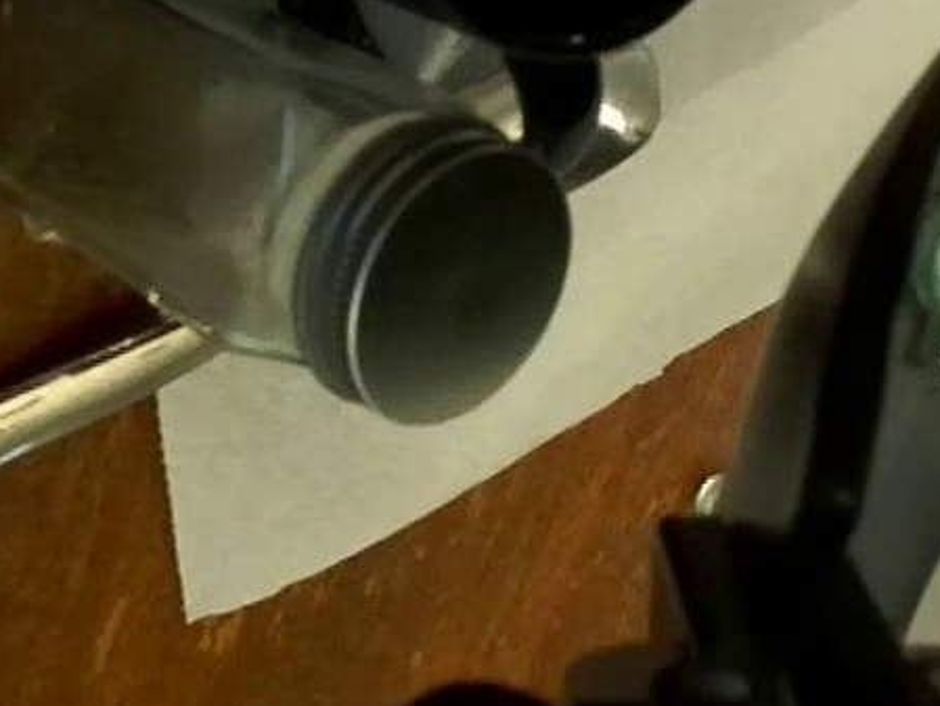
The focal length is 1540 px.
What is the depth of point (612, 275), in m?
0.405
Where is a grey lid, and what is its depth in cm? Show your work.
Position in the image: (434, 254)
Endpoints: (354, 399), (508, 142)
Size in pixels = √((508 - 354)² + (399 - 142)²) = 300 px
Actual size ≈ 4.0 cm
Depth = focal length × actual size / size in pixels = 1540 × 4.0 / 300 = 20.5 cm
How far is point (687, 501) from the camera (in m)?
0.493
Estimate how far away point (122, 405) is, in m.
0.307
